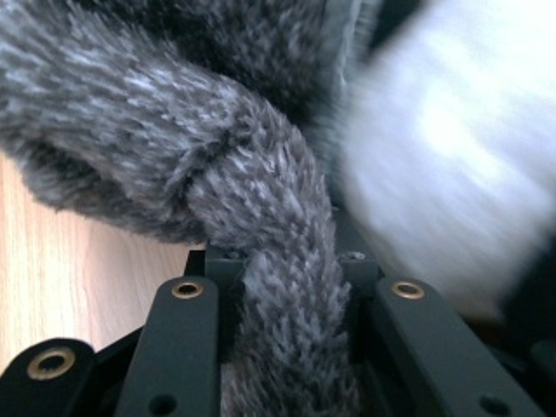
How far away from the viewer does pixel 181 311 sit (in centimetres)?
6.6

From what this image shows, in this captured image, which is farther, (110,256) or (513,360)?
(110,256)

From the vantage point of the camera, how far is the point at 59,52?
0.075 meters

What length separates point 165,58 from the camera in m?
0.079

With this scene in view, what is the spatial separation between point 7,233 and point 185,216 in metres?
0.131

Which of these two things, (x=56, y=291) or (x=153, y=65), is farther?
(x=56, y=291)

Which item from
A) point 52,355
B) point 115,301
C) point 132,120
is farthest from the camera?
point 115,301

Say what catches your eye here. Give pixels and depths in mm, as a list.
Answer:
- grey furry cloth [164, 146]: 79 mm

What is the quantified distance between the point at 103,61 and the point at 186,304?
0.054 m

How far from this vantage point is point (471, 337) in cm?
6.3

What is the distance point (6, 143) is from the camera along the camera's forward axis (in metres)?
0.080

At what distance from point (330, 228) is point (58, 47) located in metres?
0.069

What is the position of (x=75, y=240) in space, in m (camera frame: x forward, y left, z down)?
(0.162, 0.091, 0.015)

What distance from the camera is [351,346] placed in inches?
3.18

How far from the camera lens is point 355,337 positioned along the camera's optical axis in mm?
81

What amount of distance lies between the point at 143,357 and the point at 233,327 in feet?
0.093

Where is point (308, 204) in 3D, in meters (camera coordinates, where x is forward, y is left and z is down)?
(0.079, -0.006, -0.001)

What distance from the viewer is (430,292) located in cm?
7.6
